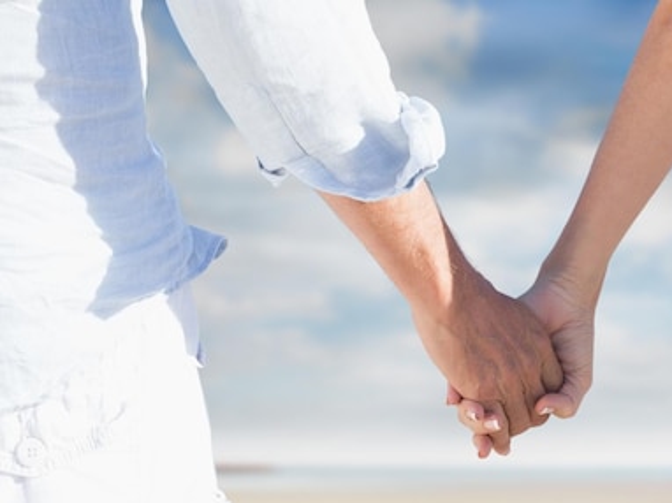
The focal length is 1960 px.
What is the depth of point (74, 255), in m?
1.54
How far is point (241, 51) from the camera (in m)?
1.57
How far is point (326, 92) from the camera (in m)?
1.60
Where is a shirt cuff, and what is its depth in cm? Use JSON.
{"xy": [375, 157], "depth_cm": 165.2}
